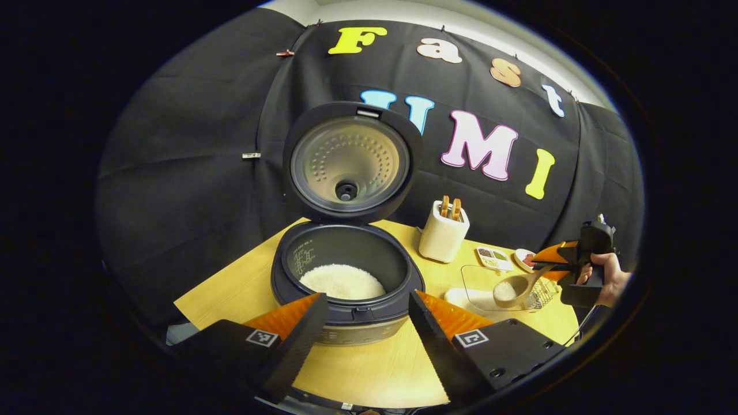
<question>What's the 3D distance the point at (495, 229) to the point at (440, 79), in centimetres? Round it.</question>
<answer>87 centimetres</answer>
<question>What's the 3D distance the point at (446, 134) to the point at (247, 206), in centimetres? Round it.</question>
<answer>105 centimetres</answer>
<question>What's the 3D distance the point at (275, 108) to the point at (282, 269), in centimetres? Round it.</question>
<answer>95 centimetres</answer>
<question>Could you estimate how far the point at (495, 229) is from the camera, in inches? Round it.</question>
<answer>30 inches</answer>
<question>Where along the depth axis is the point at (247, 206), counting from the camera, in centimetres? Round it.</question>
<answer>82 centimetres</answer>
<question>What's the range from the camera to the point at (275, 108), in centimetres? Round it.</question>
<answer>73 centimetres</answer>
